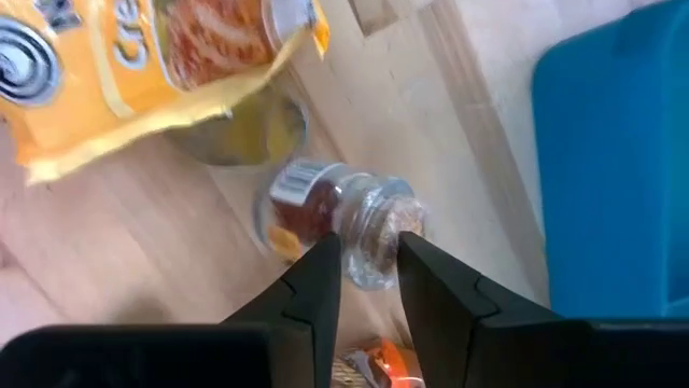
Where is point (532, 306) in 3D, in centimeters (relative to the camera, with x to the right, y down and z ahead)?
(3.4, 2.1, 6.3)

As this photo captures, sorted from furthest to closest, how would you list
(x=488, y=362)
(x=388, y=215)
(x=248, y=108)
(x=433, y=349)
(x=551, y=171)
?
(x=551, y=171)
(x=248, y=108)
(x=388, y=215)
(x=433, y=349)
(x=488, y=362)

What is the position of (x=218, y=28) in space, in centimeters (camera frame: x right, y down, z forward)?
(-3.8, -5.0, 10.8)

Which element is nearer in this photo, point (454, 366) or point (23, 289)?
point (454, 366)

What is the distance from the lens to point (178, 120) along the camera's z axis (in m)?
0.119

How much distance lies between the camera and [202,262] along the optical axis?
162mm

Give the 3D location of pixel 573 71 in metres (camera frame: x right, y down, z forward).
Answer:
(0.091, -0.047, 0.137)

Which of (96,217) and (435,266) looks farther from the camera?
(96,217)

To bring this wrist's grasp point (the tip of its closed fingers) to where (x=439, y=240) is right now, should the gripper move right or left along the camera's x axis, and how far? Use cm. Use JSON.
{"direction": "right", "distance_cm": 3.9}

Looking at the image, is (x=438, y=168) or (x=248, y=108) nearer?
(x=248, y=108)

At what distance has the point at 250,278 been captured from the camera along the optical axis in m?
0.167

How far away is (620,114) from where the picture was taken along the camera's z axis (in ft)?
0.389

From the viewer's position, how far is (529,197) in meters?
0.182

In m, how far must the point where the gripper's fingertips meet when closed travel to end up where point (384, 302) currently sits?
0.084

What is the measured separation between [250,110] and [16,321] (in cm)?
14.1

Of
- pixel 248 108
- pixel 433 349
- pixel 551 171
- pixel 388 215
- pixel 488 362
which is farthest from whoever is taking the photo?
pixel 551 171

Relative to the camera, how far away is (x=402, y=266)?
0.325ft

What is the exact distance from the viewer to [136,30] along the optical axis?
10.5 cm

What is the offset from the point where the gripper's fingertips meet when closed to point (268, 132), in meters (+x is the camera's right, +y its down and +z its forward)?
(-0.041, -0.043, 0.037)

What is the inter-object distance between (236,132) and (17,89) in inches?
2.56

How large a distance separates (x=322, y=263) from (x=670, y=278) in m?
0.242

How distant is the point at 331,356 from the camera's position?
8.1 centimetres

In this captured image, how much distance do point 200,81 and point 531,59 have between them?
0.480ft

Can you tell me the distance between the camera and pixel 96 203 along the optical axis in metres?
0.148

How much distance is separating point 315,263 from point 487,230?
13.0cm

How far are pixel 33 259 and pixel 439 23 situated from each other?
0.203m

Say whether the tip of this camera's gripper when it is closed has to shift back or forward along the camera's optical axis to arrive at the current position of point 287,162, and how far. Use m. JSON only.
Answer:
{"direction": "forward", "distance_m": 0.048}
